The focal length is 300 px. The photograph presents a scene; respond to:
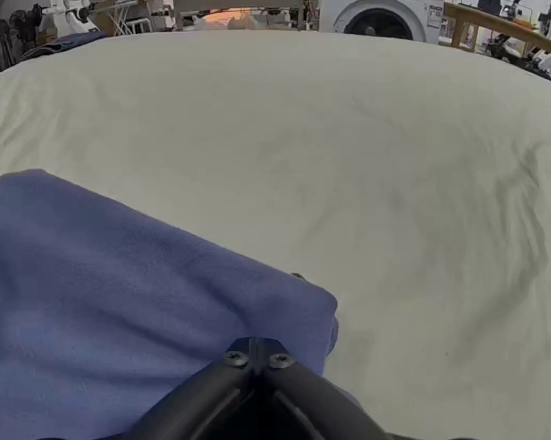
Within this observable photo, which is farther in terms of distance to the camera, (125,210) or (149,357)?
(125,210)

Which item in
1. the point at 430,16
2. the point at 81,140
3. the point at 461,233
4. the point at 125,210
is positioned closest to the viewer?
the point at 461,233

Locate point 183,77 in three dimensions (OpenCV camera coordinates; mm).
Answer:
(-136, -215, 404)

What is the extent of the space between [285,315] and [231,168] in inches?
4.71

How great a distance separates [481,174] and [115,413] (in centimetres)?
33.4

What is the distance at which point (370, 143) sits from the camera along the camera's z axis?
262 millimetres

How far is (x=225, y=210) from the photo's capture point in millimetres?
197

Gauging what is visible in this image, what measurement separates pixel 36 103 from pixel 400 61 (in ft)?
2.201

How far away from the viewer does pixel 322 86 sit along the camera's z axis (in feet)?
1.216

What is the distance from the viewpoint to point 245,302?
17.8 centimetres

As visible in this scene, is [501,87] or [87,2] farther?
[87,2]

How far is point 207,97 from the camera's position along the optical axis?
1.105 feet

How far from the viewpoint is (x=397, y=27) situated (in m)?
1.189

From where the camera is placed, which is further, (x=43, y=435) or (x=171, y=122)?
(x=171, y=122)

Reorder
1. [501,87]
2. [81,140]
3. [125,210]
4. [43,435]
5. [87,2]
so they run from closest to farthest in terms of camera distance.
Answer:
1. [43,435]
2. [125,210]
3. [81,140]
4. [501,87]
5. [87,2]

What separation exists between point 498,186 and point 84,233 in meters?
0.343

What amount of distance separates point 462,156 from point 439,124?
67 millimetres

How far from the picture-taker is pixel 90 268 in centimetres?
18.1

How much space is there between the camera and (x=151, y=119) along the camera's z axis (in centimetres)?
29.5

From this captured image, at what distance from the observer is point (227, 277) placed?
0.185m

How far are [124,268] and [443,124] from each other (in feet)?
1.140

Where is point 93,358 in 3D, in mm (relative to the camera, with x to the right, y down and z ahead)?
(-114, 90, 155)

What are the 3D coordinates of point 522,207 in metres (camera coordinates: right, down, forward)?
(0.212, -0.008, 0.202)
